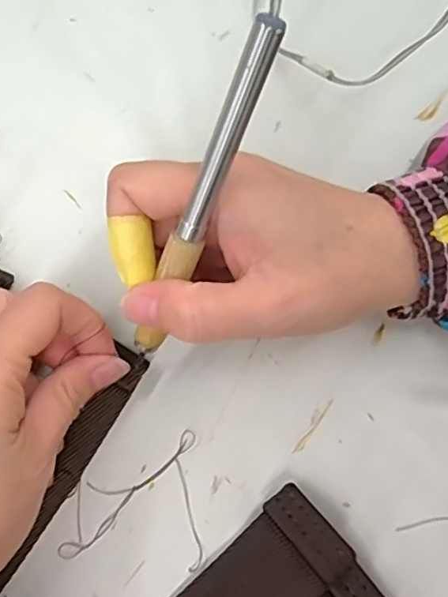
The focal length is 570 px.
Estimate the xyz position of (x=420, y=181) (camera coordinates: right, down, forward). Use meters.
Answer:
(0.073, -0.044, 0.217)

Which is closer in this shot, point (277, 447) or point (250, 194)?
point (250, 194)

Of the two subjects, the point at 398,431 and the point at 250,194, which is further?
the point at 398,431

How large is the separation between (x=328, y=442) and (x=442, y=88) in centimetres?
17.2

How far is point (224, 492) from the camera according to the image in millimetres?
240

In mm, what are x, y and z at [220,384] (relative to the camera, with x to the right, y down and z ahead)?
(-2, 37, 249)

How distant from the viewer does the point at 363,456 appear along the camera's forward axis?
246 millimetres

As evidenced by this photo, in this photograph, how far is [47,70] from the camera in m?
0.27

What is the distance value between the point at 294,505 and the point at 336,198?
0.390ft

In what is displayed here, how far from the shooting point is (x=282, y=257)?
0.623 ft

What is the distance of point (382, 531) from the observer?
23.9 cm

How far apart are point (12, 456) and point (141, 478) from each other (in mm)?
69

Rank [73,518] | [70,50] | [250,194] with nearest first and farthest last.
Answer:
[250,194] < [73,518] < [70,50]

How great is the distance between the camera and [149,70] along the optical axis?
0.27m

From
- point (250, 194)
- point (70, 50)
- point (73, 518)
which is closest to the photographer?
point (250, 194)

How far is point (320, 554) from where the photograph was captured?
217 millimetres

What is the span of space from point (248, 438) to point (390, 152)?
5.82 inches

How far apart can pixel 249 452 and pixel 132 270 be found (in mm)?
98

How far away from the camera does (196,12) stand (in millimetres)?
277

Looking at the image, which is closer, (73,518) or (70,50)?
(73,518)

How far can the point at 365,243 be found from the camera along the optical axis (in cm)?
19.8

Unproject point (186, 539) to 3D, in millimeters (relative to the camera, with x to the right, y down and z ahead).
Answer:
(-15, 98, 238)

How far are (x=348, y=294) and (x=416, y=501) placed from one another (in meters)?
0.10
